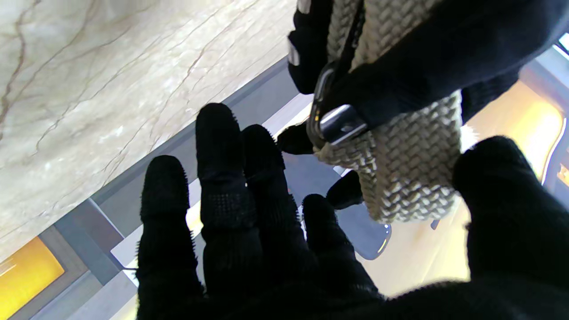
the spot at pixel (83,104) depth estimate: 8.5 inches
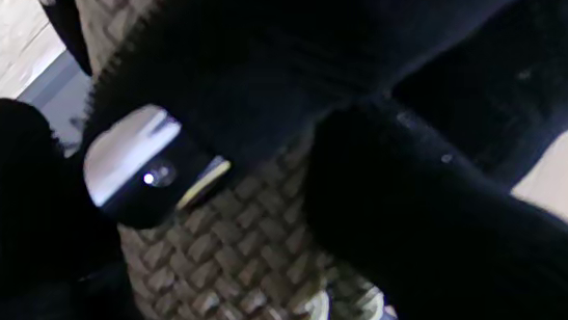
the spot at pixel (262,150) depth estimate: 2.8 inches
